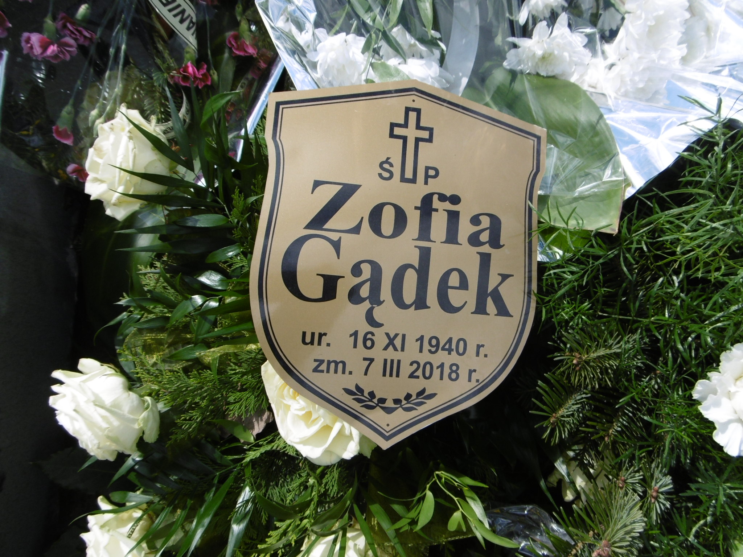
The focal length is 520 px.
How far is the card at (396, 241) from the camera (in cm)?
37.1
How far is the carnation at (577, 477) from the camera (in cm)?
45.5
